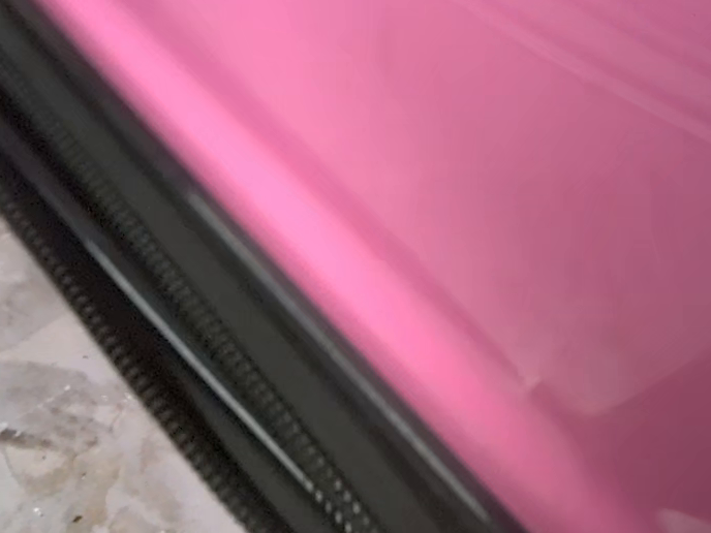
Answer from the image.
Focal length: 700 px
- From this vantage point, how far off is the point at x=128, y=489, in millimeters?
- I'd say 192 mm.
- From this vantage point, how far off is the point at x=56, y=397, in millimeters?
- I'd say 204 mm.
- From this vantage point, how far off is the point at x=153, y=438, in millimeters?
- I'd say 199 mm.
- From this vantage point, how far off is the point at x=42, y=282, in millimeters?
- I'd say 221 mm.
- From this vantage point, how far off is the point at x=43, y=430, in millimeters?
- I'd say 199 mm.
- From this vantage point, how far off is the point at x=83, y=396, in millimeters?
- I'd say 204 mm.
